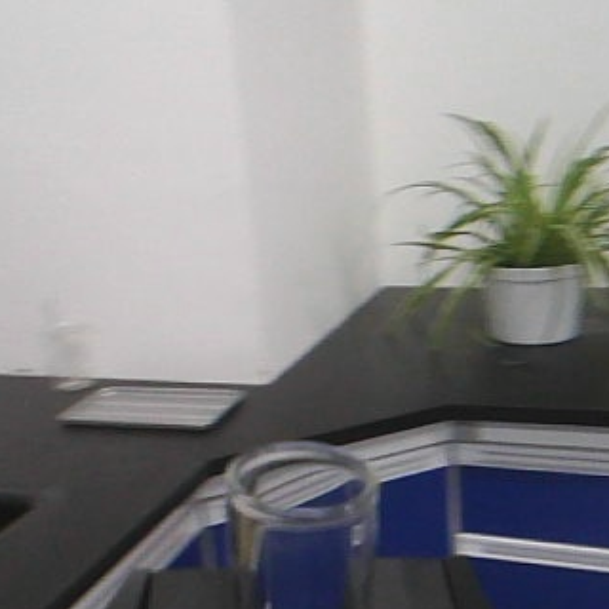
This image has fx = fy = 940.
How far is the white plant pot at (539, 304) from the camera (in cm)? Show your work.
Actual span ≈ 14.9 cm
Opposite edges: (486, 304), (583, 304)
Apparent span = 583 - 486 = 97 px
Depth = focal length * actual span / apparent span = 940 * 14.9 / 97 = 144.4 cm
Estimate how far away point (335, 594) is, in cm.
10.6
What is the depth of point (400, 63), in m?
1.78
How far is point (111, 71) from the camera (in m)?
1.29
